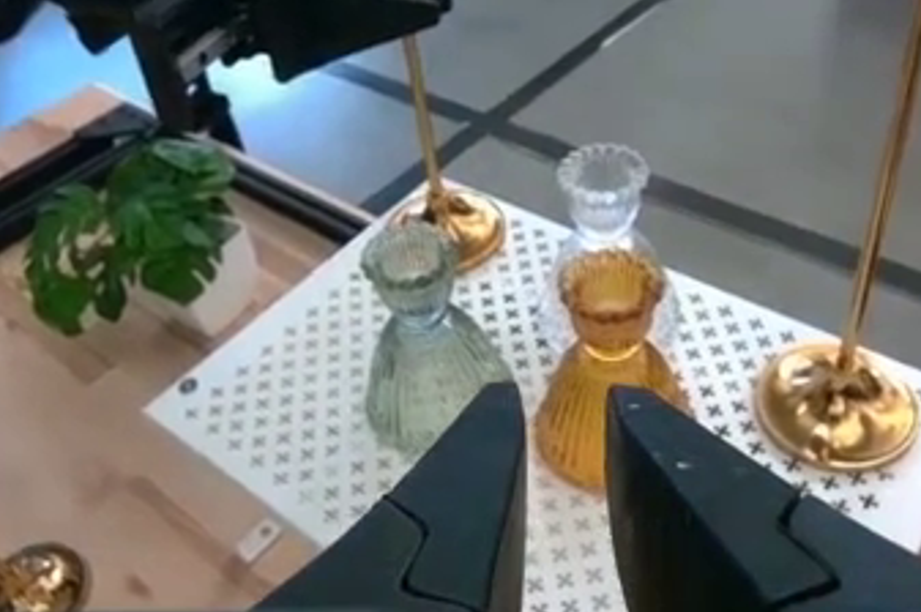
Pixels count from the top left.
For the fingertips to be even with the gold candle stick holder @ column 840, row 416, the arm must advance 9 inches.
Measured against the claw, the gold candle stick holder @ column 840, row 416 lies right.
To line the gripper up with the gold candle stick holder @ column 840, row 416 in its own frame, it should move 5 inches to the right and 5 inches down.
